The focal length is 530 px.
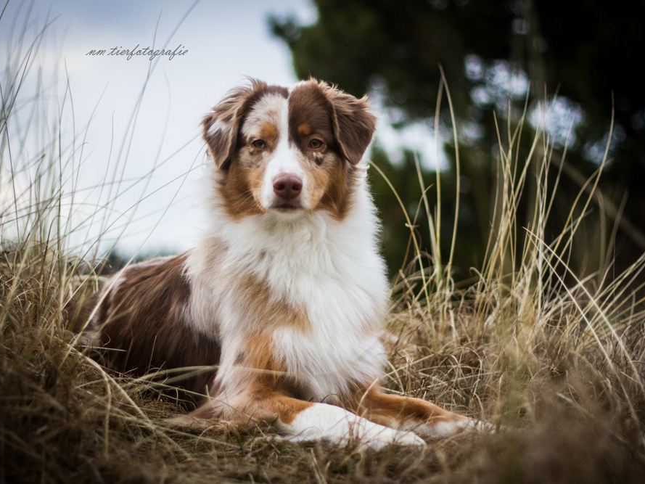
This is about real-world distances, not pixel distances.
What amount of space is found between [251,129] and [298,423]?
1.69 meters

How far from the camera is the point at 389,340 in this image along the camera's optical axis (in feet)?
12.4

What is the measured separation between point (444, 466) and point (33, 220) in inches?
93.3

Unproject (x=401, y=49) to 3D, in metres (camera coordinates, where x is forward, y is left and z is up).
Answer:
(9.70, -1.46, 3.54)

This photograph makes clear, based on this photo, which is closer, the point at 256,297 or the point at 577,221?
the point at 256,297

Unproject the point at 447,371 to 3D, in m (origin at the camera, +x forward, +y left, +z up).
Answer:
(3.47, -0.82, -0.85)

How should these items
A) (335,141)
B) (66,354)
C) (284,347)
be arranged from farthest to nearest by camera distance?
(335,141) → (284,347) → (66,354)

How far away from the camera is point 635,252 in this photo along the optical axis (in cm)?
782

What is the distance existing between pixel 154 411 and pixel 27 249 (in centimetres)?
102

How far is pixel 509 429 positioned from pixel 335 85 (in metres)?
2.46

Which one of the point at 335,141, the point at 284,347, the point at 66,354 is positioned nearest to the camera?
the point at 66,354

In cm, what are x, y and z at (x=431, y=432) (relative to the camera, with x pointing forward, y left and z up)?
(264, -55, -96)

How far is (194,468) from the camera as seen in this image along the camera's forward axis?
6.86 ft

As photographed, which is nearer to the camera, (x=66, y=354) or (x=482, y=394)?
(x=66, y=354)

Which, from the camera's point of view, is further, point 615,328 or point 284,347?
point 615,328

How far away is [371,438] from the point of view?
233cm

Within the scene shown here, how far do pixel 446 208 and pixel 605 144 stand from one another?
7.96 ft

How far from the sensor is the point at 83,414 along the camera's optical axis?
2.03m

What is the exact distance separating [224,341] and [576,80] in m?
6.87

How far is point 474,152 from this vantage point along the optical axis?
7817 millimetres

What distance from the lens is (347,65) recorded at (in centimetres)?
962

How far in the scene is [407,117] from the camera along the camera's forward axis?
365 inches

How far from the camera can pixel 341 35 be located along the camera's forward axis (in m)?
9.65
